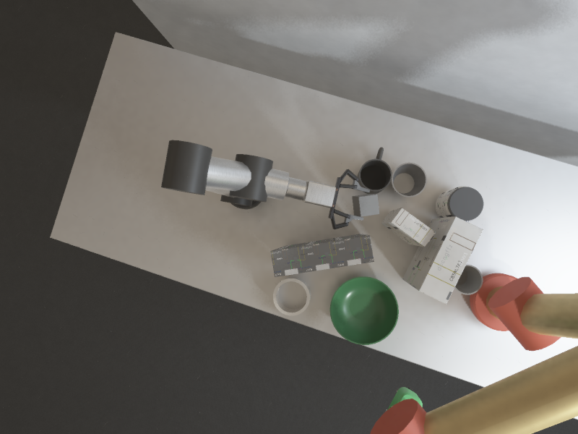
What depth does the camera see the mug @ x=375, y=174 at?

I'd say 112 centimeters.

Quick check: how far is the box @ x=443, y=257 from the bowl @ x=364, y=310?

Around 29 centimeters, point to point.

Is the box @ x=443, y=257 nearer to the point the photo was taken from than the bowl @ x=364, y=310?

Yes

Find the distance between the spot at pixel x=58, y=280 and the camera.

It's about 202 centimeters away.

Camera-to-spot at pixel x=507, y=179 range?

It's about 110 centimeters away.

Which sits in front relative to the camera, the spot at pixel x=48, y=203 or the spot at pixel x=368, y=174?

The nearer one is the spot at pixel x=368, y=174.

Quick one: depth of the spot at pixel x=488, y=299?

Looks like 105 centimeters.

